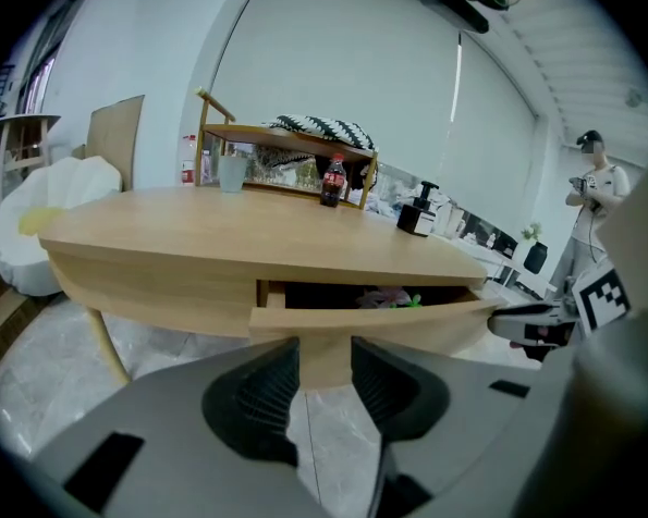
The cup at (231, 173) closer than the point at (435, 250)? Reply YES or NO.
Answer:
NO
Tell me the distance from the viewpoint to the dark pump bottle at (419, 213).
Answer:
0.356 m
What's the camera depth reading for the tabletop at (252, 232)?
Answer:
0.168 m
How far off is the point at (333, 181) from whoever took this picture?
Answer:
0.455 m
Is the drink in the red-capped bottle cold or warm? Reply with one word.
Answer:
Unknown
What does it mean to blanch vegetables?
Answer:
Boil them briefly, then cool them in ice water.
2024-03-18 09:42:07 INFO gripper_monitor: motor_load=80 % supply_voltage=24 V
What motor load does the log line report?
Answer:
The log line reports a motor load of 80 %.
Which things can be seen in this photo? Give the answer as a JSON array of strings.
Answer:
["wooden table", "drawer", "bottle with a red cap", "dark pump bottle", "cup", "wooden shelf", "black-and-white patterned cloth", "white chair", "person in a cap", "gripper fingers"]
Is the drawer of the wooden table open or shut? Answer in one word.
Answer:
Open
